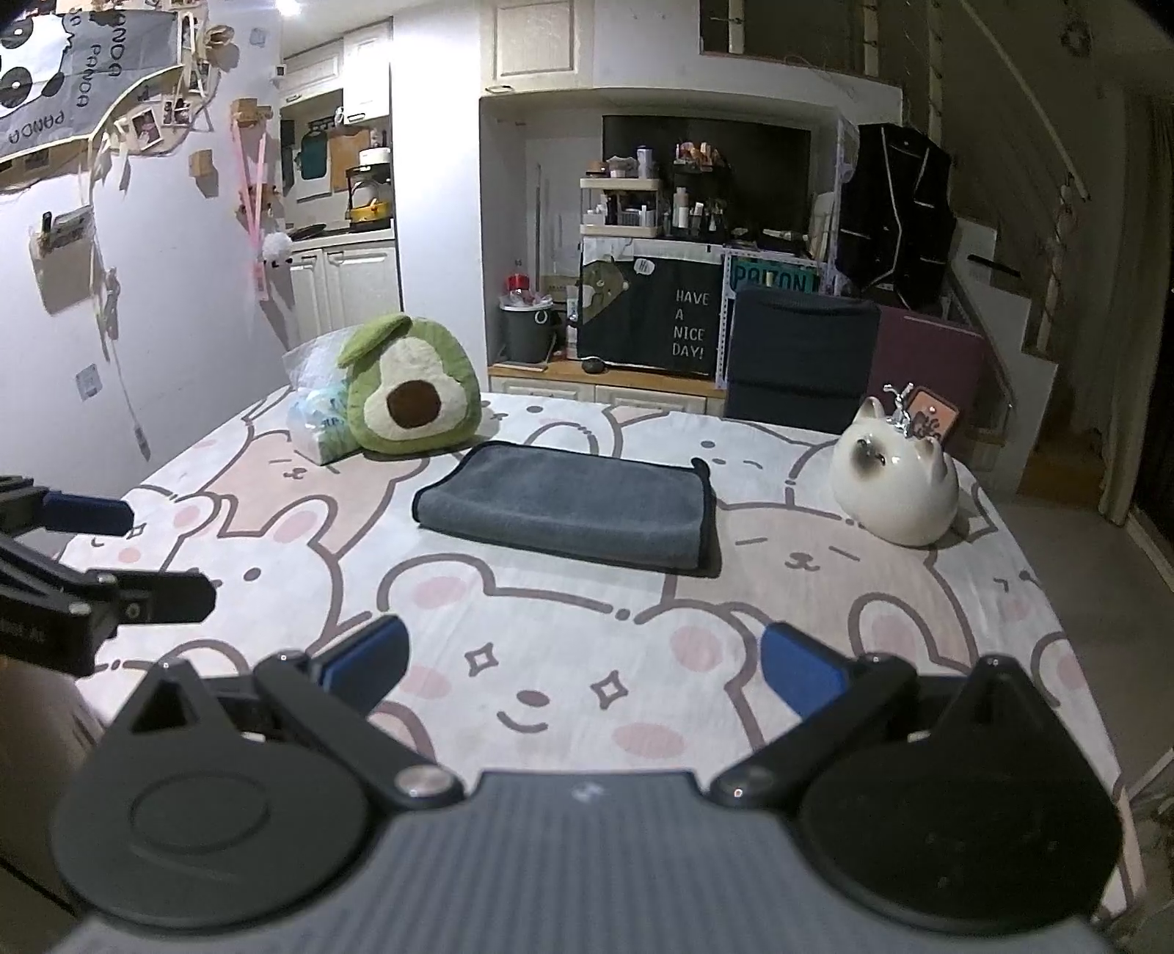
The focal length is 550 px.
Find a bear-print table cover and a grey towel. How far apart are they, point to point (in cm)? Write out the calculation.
Bear-print table cover: at (544, 660), depth: about 40.4 cm
Grey towel: at (511, 494), depth: about 57.6 cm
Gap in the image plane: about 13.6 cm
Depth gap = 57.6 - 40.4 = 17.2 cm
Straight-line distance = sqrt(gap in the image plane^2 + depth gap^2) = sqrt(13.6^2 + 17.2^2) = 21.9 cm
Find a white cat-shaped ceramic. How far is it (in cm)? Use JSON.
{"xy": [894, 485], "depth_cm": 50.2}
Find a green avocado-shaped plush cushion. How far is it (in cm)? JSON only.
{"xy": [413, 398], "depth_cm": 64.6}
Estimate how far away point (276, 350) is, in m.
1.224
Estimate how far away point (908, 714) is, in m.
0.077
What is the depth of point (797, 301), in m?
1.193
